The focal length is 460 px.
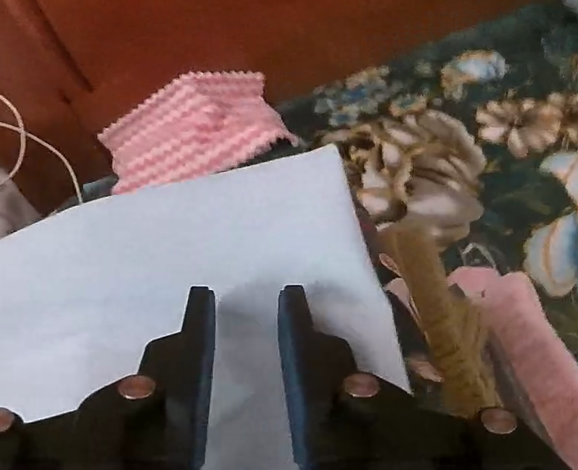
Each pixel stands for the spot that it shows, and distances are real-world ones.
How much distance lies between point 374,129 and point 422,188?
0.101 m

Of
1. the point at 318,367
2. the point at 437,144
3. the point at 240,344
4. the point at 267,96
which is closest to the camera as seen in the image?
the point at 318,367

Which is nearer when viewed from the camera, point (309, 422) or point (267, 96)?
point (309, 422)

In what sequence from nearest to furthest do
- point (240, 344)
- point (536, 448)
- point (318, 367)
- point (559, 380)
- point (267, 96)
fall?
1. point (536, 448)
2. point (318, 367)
3. point (240, 344)
4. point (559, 380)
5. point (267, 96)

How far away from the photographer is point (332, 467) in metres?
0.068

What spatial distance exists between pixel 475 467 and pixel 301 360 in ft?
0.138

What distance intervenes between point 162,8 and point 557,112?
0.437m

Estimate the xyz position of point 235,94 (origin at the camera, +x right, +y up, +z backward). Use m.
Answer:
(-0.061, 0.162, -0.510)

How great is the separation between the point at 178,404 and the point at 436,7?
59.0 cm

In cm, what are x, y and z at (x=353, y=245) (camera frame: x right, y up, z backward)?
(1.9, -0.3, -13.4)

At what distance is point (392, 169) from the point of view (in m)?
0.440

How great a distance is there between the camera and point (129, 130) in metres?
0.499

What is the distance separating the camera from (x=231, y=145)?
0.477 m

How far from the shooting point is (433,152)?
436mm

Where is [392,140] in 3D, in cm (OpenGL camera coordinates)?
(11.0, 9.6, -46.3)

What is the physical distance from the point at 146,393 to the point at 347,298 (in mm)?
65

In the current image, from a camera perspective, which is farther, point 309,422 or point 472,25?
point 472,25

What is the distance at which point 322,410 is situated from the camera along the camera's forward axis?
0.079m

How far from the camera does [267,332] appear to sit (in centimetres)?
12.6

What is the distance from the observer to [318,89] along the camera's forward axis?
0.553m

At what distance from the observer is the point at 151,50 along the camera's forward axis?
456 mm

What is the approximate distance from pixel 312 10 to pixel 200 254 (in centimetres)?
43.2
